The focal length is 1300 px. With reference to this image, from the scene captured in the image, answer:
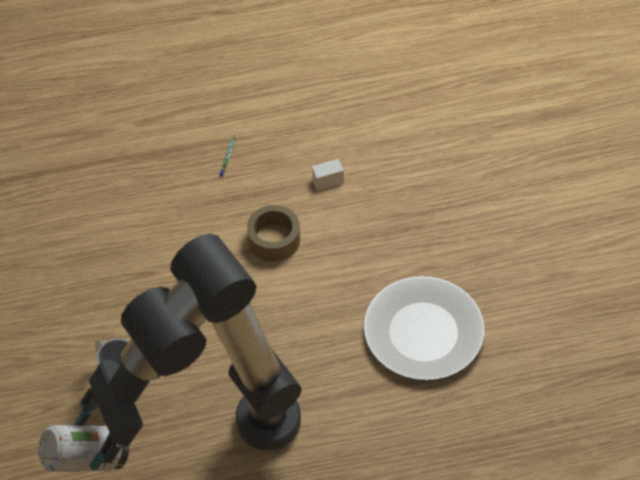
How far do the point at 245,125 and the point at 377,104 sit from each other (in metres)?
0.287

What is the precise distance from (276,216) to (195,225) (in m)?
0.167

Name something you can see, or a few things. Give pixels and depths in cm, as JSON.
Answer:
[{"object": "block", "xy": [327, 174], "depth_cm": 263.8}, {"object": "plate", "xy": [424, 327], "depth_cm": 247.7}]

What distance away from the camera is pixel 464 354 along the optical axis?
2430 millimetres

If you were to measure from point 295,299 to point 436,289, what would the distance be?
0.895 feet

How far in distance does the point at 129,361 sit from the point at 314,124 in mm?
1000

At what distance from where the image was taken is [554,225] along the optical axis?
8.573ft

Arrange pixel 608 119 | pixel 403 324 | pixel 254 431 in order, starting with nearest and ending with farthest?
1. pixel 254 431
2. pixel 403 324
3. pixel 608 119

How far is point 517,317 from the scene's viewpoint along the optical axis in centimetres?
249.1

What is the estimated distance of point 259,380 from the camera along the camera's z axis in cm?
215.7

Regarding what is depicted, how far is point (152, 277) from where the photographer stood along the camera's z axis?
2.554 m

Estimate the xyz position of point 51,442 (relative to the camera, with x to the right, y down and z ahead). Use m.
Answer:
(-0.409, 0.309, 1.987)

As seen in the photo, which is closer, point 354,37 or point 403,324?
point 403,324

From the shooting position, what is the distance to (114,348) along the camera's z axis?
7.769 feet

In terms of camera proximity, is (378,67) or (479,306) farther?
(378,67)

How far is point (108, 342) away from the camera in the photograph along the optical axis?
2344mm

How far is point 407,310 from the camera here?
2499mm

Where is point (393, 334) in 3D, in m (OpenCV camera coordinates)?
(0.139, 0.179, 2.469)
